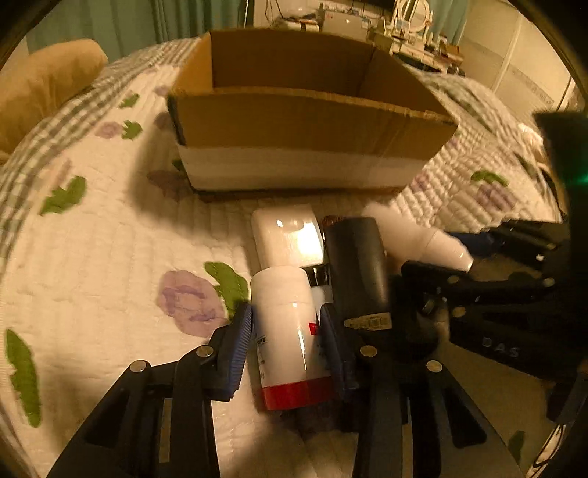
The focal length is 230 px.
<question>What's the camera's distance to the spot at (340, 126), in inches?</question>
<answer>5.0</answer>
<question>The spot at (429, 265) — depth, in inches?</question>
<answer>5.0</answer>
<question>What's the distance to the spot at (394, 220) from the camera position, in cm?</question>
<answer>16.2</answer>
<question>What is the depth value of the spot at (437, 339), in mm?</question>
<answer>125</answer>
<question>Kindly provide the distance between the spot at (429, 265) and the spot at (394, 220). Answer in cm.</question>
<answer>4.9</answer>
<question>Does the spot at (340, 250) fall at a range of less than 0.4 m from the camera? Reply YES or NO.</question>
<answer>YES.</answer>
